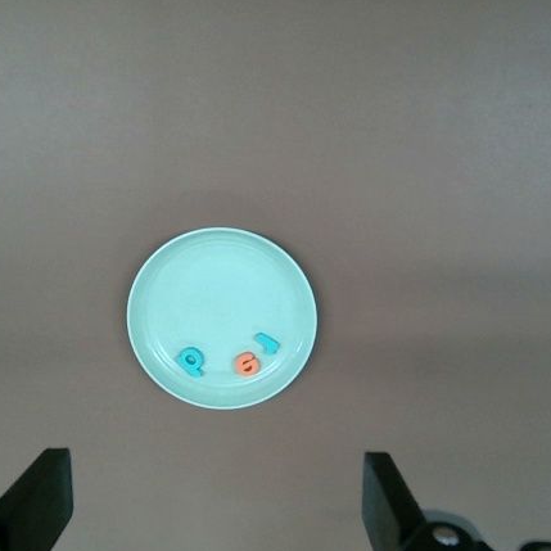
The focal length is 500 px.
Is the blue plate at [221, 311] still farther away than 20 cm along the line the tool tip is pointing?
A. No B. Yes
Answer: B
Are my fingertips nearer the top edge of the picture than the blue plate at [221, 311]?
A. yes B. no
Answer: B
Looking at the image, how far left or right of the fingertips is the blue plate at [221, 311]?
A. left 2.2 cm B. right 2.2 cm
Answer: A
